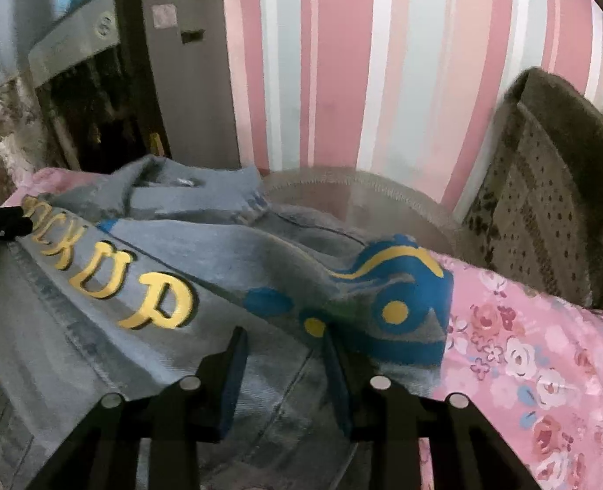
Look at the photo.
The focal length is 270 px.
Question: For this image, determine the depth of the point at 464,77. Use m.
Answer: 0.400 meters

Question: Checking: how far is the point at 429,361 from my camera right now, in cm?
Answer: 9.8 centimeters

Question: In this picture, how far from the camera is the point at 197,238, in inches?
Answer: 5.2 inches

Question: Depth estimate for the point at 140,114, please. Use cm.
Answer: 35.6 centimeters

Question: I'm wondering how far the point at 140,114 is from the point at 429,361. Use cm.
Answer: 49.0 centimeters

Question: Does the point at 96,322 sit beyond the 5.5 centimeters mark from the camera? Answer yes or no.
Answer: yes

